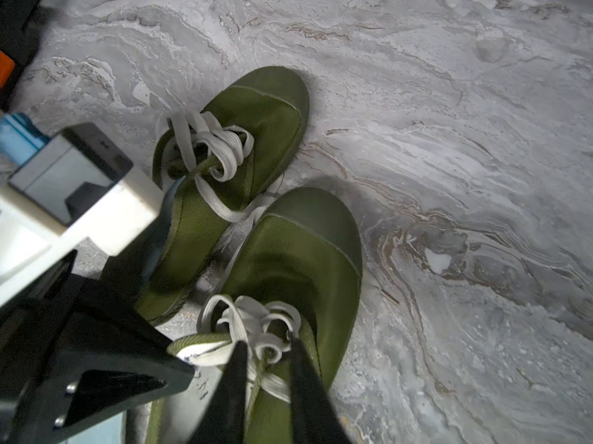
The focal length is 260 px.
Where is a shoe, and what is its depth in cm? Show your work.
Location: (242, 140)
Edge pixels: (153, 164), (251, 211)
Size in the image = sqrt((251 - 153)^2 + (211 - 164)^2) = 109 px
True size ≈ 8.5 cm
Distance from the camera = focal length * true size / size in the image = 260 * 8.5 / 109 = 20.3 cm
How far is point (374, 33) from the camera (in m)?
0.298
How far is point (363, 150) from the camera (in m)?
0.261
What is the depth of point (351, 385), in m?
0.207
